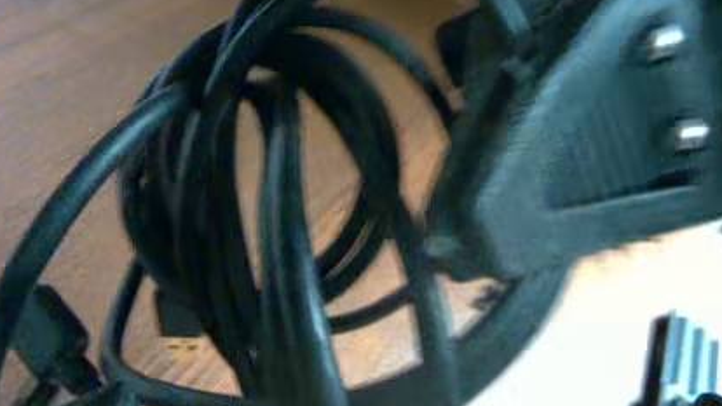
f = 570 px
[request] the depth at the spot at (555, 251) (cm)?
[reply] 9.8 cm.
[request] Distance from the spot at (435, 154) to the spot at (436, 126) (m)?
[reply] 0.045 m.
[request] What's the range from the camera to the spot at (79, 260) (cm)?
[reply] 41.4 cm.
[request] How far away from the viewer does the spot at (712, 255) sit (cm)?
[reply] 63.7 cm.
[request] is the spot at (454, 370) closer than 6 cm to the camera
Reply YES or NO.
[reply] NO.
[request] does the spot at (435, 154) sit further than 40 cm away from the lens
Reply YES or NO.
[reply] YES.
